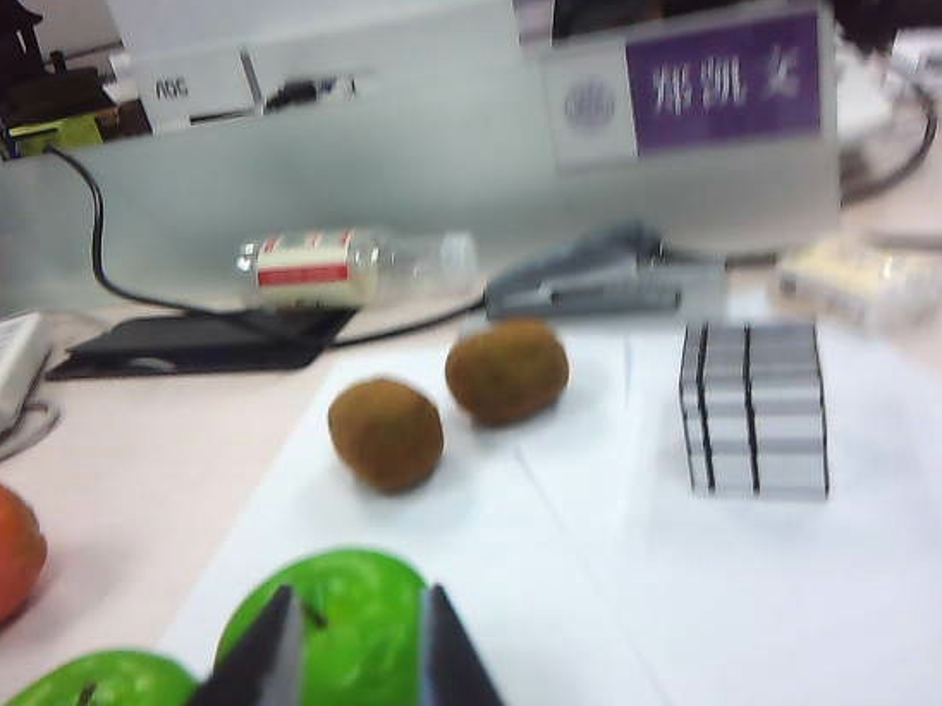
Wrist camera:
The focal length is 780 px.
Suppose the left side of the image were blacked out. Would the grey stapler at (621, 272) be hidden?
no

In the camera's view, which way would the grey stapler need to slide to line up with the kiwi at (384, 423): left or right?
left

Considering only the kiwi and the apple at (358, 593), is the kiwi in the foreground or the background?
the background

Moving straight from the camera at a steady speed, which of the kiwi or the apple would be reached sooner?
the apple

